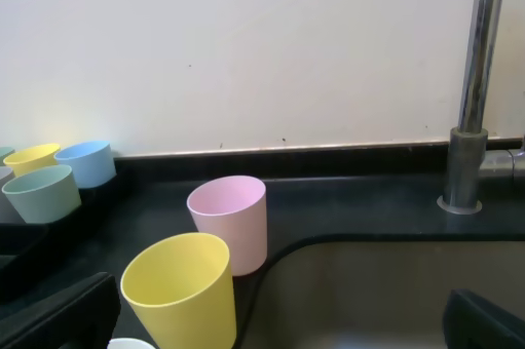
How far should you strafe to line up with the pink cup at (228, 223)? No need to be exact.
50mm to the left
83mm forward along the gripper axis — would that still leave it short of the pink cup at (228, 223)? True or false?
true
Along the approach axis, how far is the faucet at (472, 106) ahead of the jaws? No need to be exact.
282mm
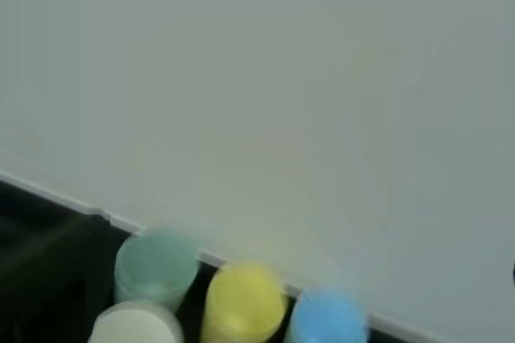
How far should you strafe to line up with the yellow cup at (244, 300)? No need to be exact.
63mm to the left
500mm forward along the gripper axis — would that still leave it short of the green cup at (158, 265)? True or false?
false
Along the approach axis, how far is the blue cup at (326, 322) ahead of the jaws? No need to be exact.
231mm
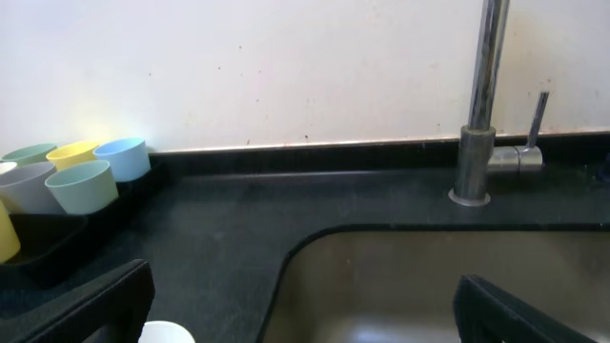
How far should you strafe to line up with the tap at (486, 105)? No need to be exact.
202mm to the right
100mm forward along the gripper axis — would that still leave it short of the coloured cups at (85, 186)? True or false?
true
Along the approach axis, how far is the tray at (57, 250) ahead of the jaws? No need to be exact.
191mm
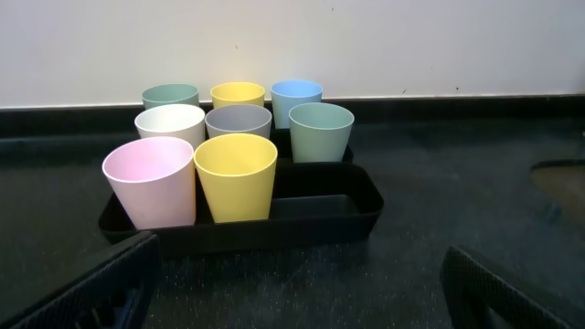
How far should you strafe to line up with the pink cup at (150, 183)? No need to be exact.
118mm to the left
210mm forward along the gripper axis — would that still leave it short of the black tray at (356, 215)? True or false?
false
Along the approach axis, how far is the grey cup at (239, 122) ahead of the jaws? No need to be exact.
293mm
